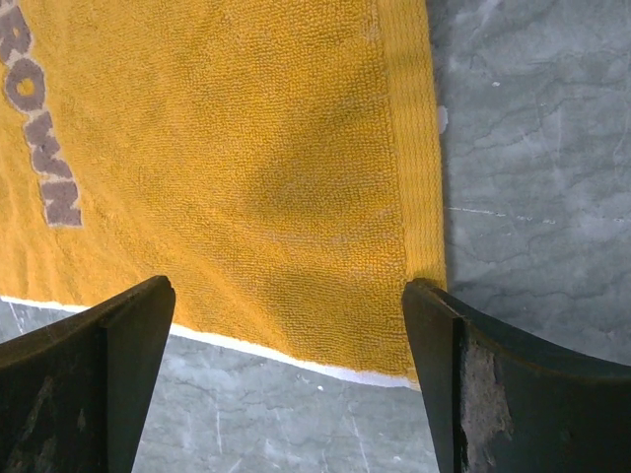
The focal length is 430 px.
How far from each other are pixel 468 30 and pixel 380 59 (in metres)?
0.03

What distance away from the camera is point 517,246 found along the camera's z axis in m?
0.13

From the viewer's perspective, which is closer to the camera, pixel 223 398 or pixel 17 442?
pixel 17 442

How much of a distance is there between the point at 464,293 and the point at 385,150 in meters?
0.06

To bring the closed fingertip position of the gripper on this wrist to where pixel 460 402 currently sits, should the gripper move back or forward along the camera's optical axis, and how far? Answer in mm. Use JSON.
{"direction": "back", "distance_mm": 53}

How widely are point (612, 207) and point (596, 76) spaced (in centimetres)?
3.5

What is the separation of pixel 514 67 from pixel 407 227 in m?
0.06

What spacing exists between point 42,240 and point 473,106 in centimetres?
26.0

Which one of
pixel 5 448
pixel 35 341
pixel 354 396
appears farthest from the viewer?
pixel 354 396

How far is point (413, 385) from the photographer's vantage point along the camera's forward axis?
6.46 inches

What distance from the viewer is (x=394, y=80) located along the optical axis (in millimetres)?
131

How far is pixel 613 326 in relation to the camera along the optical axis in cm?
12.6

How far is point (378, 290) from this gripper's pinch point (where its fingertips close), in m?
0.03

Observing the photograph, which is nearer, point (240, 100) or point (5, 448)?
point (5, 448)

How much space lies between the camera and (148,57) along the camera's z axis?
17.5 centimetres

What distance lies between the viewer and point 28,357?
0.07m

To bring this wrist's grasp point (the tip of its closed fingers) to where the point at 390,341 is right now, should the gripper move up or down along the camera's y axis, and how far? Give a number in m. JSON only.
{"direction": "down", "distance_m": 0.021}

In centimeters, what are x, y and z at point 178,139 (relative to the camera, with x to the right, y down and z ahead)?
(-5.8, -4.1, 18.1)

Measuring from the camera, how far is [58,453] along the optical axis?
79 mm

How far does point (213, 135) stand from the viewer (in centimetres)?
17.1

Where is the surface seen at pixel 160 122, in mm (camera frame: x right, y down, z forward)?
(-68, -49, 183)

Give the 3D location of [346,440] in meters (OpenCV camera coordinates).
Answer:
(0.014, 0.092, 0.193)

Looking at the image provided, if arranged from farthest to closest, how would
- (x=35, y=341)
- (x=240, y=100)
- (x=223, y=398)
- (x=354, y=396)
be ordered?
1. (x=223, y=398)
2. (x=354, y=396)
3. (x=240, y=100)
4. (x=35, y=341)

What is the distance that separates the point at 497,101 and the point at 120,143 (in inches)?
6.46

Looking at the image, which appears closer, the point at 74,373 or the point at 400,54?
the point at 74,373

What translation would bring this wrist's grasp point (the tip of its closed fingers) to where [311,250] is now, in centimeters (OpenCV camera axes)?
(0.8, -1.2, 1.6)

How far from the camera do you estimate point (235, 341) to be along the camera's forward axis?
20.6 cm
